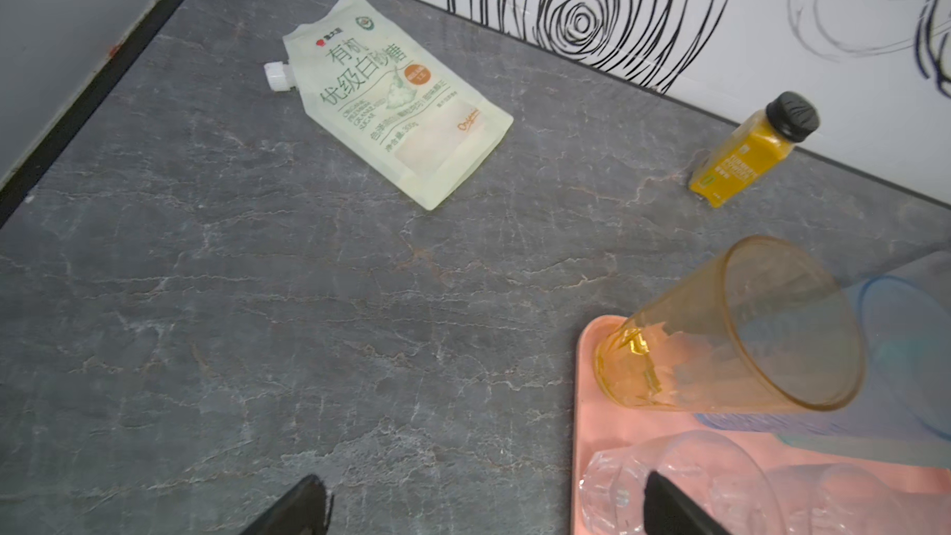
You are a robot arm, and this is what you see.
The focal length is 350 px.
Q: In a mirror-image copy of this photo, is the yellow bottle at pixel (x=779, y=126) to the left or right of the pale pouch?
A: left
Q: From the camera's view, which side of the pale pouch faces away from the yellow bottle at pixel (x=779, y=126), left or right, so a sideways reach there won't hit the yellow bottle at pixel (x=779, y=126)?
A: left
